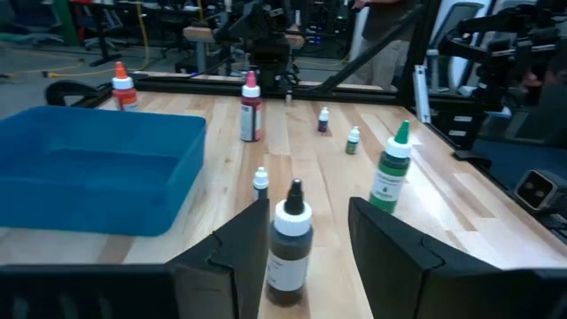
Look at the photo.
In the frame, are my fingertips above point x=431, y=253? Yes.
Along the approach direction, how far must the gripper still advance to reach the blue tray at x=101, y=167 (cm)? 28.3 centimeters ahead.
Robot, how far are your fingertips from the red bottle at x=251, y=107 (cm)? roughly 39.9 centimeters
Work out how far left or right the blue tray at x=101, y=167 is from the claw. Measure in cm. 27.5 centimeters left or so.
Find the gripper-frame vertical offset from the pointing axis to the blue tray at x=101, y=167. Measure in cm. The gripper should go 9.0 centimeters down.
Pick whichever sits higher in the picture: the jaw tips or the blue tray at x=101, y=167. In the picture, the blue tray at x=101, y=167 appears higher than the jaw tips.
